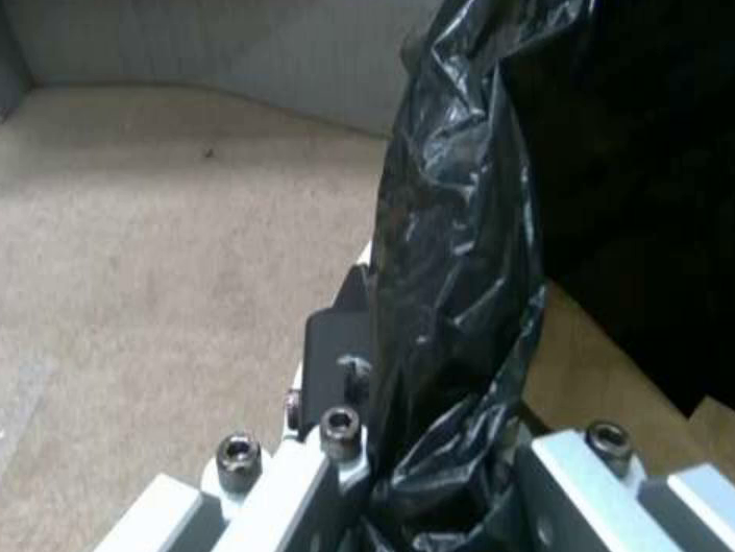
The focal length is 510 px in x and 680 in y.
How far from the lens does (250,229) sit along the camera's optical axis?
653 millimetres

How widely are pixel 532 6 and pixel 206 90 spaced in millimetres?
825

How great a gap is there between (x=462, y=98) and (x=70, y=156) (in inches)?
31.88

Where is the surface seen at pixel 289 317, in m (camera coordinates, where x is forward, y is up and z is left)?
(0.564, -0.036, 0.090)

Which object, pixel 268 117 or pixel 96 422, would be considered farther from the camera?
pixel 268 117

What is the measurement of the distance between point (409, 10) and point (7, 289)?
1.855 ft

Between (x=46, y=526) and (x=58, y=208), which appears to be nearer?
(x=46, y=526)

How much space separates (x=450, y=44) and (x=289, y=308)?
0.46m

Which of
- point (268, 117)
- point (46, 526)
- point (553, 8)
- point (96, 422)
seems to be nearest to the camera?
point (553, 8)

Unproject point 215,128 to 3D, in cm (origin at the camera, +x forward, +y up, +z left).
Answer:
(79.7, 17.6, 24.7)

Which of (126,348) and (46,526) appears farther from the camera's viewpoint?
(126,348)

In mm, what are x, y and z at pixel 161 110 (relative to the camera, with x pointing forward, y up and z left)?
(835, 210, 353)

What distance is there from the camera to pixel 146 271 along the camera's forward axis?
60.5cm

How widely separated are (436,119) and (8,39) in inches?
39.00

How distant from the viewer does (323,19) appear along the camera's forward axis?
700 millimetres

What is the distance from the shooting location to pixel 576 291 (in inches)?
9.78

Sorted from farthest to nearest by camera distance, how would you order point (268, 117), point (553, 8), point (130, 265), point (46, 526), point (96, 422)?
1. point (268, 117)
2. point (130, 265)
3. point (96, 422)
4. point (46, 526)
5. point (553, 8)

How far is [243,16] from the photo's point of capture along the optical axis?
2.468 feet

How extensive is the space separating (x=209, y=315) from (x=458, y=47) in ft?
1.60

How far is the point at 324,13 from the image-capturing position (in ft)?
2.28

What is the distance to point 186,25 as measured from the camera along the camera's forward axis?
2.625 feet

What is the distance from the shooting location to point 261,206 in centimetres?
68.2

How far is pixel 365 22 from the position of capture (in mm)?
681
